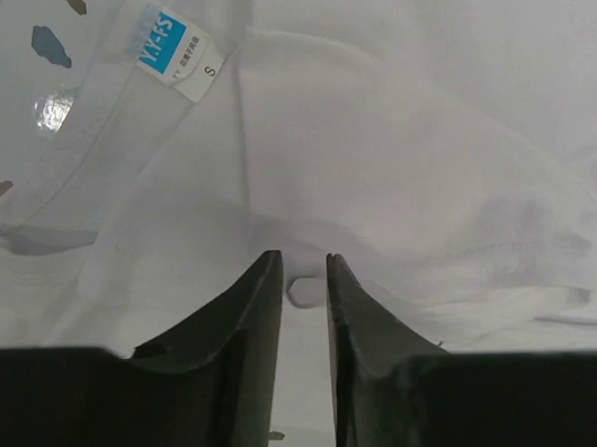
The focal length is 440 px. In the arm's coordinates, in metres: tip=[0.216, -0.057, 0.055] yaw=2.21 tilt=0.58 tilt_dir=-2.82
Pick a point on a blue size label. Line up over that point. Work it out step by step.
Blue size label: pixel (172, 45)
Going straight down, the gripper lands at: (286, 215)
Error right in the image ~ -0.041 m
Error up in the image ~ 0.069 m
Image right, in the arm's axes = (cos(yaw), sin(yaw)) = (cos(2.21), sin(2.21)) = (-0.597, 0.803)
Image up, in the arm's axes = (-sin(yaw), cos(yaw)) = (-0.803, -0.597)
Move = error right * image right + error up * image up = -0.041 * (-0.597, 0.803) + 0.069 * (-0.803, -0.597) = (-0.031, -0.074) m
Goal = tip + move = (0.216, -0.057) + (-0.031, -0.074) = (0.185, -0.131) m
Distance to move = sqrt((-0.031)**2 + (-0.074)**2) = 0.080 m
Lined up before moving (within 0.02 m)? 0.080 >= 0.02, so no
